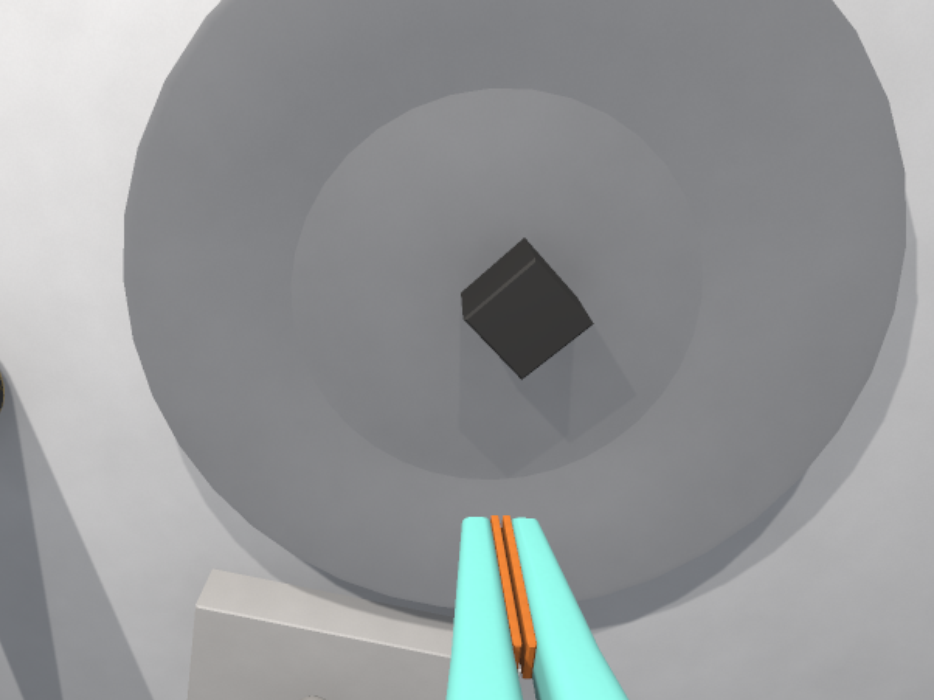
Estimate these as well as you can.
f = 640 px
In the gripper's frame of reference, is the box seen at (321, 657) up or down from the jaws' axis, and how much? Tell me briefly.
Approximately 6.7 in down.
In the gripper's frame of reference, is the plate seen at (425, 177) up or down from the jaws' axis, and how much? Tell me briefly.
Approximately 1.6 in up.
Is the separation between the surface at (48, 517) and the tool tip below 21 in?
Yes.
